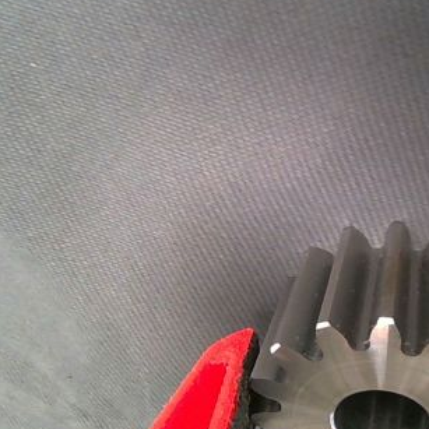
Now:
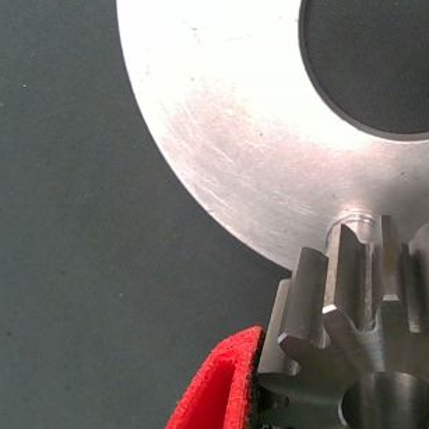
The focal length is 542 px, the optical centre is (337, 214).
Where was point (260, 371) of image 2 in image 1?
on the gripper
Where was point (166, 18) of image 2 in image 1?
out of view
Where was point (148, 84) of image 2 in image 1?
out of view
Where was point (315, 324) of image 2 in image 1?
on the gripper
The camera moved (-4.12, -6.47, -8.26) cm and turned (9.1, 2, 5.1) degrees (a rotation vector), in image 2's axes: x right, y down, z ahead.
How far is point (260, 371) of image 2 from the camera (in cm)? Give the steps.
In image 1: it moves with the camera, so can't triangulate
Depth ≈ 8.1 cm
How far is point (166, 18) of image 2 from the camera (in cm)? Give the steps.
In image 1: out of view, so can't triangulate
Depth ≈ 12.2 cm
